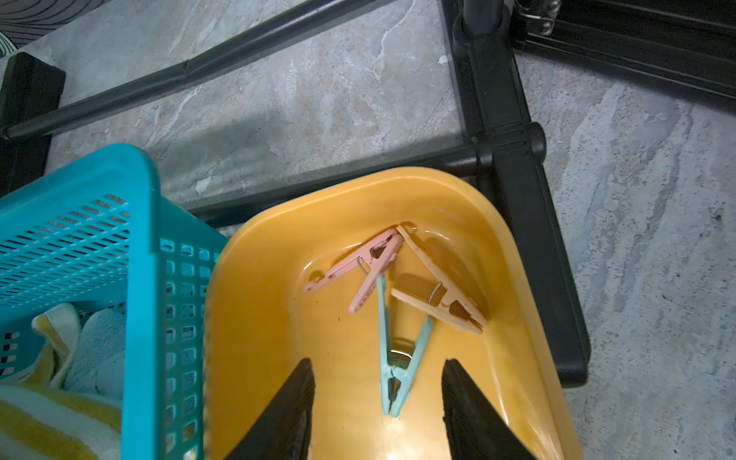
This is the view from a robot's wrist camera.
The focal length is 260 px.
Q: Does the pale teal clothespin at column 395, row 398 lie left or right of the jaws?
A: right
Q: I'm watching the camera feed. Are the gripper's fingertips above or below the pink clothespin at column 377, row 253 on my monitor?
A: below
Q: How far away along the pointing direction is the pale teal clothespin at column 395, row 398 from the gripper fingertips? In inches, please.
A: 1.7 inches
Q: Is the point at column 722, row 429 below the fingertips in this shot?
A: yes
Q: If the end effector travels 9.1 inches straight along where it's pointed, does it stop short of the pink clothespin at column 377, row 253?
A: no
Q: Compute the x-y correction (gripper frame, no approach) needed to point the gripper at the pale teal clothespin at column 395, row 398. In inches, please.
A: right 0.5 inches, down 3.2 inches
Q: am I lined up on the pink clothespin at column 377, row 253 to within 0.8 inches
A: yes
